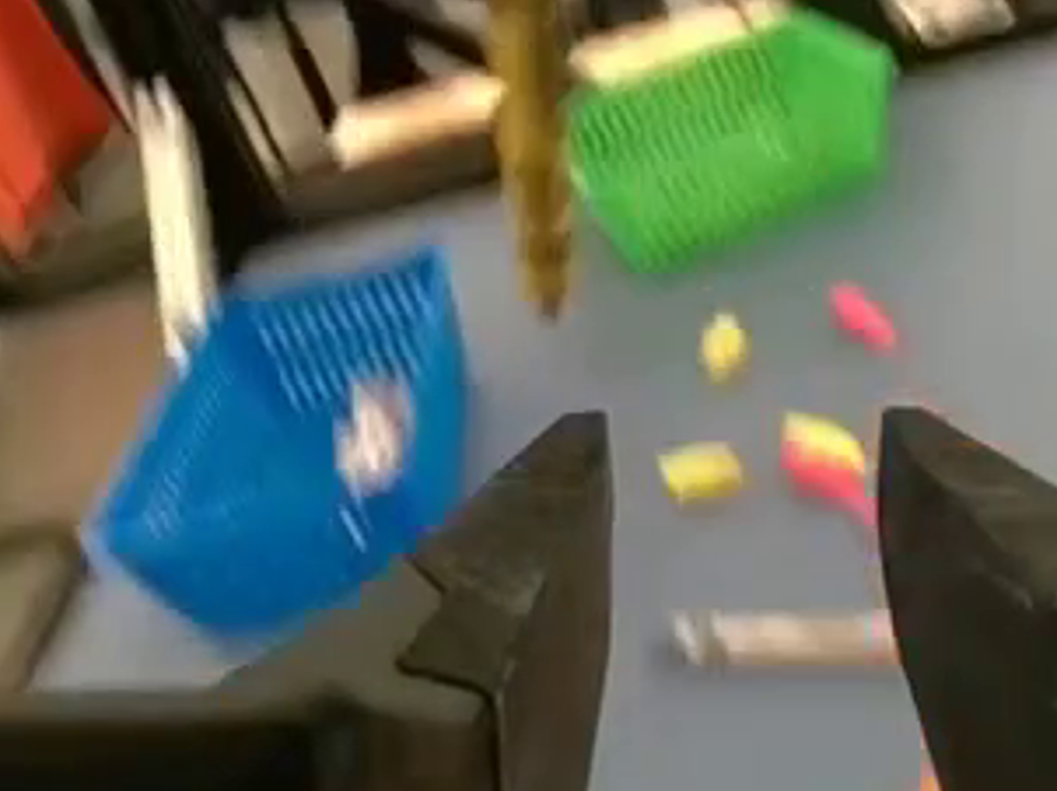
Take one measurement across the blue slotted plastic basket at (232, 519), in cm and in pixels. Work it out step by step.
Actual size ≈ 17.1 cm
Edge pixels: (203, 627), (430, 249)
Size in pixels = √((430 - 203)² + (627 - 249)²) = 441 px
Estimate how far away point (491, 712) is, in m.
0.060
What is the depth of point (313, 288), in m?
0.485
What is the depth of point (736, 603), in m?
0.339
